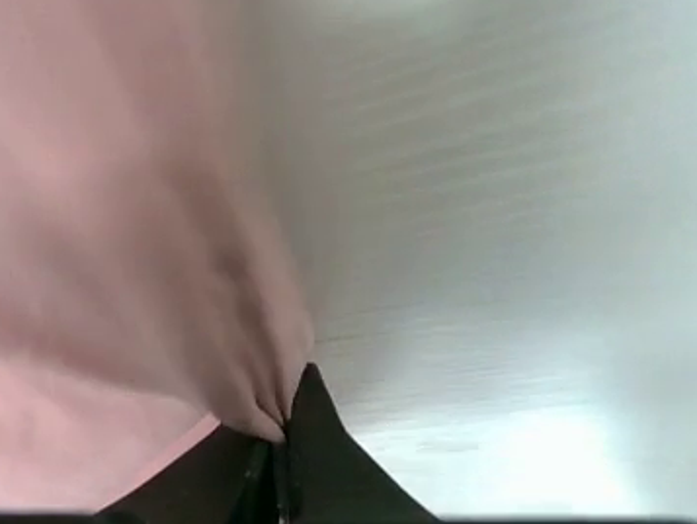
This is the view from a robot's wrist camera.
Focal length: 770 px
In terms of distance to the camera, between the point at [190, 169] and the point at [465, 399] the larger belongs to the point at [465, 399].
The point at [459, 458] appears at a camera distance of 21 cm.
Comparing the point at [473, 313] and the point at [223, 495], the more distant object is the point at [473, 313].
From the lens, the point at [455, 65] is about 13 cm away.
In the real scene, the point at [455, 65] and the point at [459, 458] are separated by 12 cm, point to point.
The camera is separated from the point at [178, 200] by 15 cm.
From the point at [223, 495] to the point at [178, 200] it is 8 cm.
